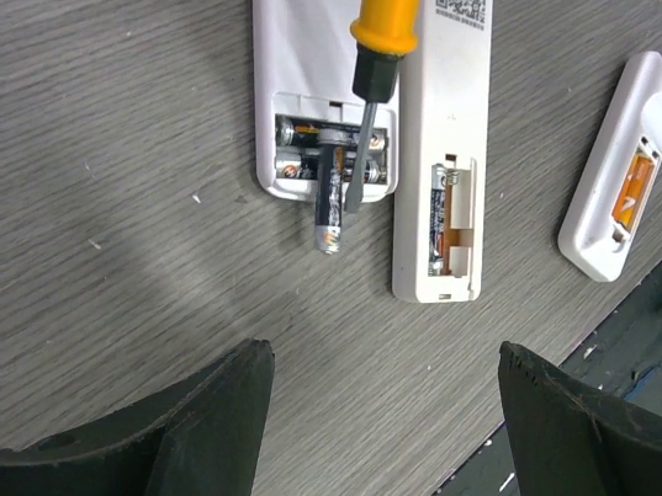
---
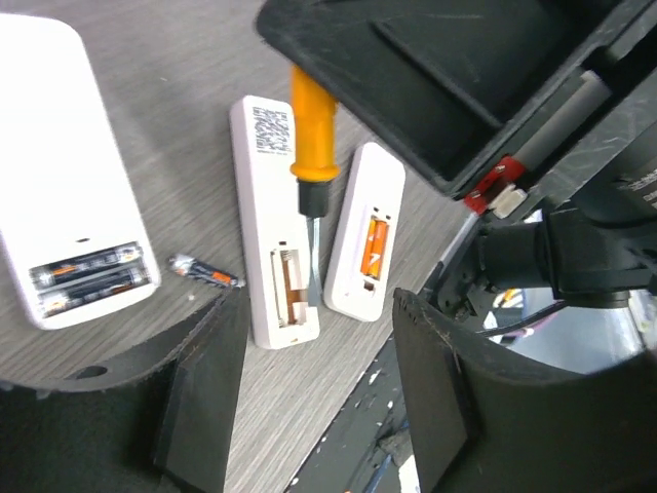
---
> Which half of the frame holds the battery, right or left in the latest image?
Left
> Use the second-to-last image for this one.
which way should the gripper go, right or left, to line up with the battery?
Right
